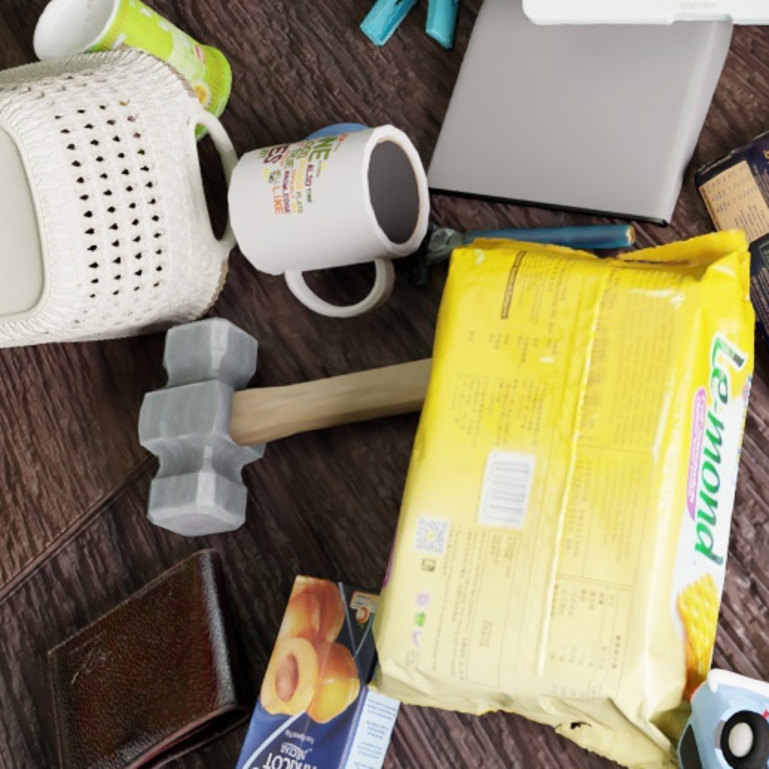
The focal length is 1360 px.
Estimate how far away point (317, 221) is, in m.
0.751
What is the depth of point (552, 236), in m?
0.761
